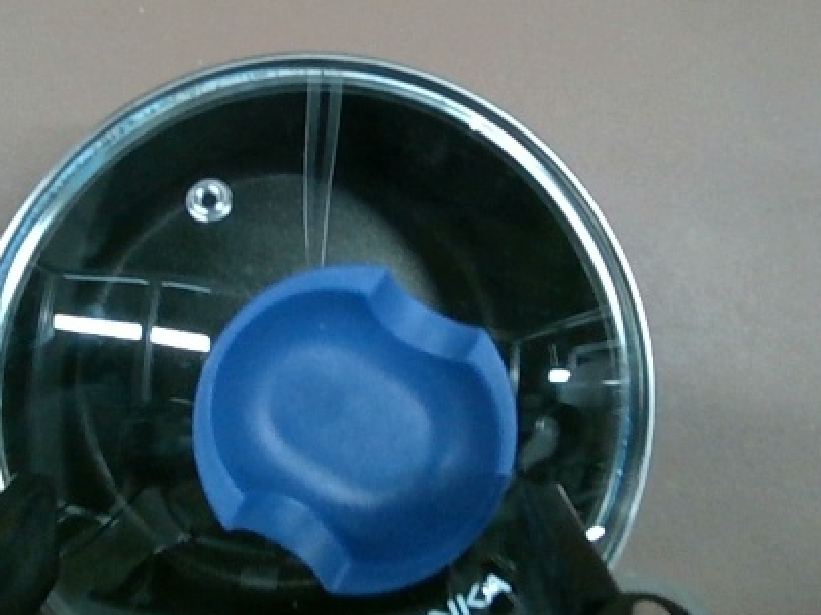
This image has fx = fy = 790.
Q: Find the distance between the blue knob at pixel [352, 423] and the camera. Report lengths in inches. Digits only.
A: 6.0
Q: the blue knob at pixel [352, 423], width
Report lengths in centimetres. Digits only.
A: 6.2
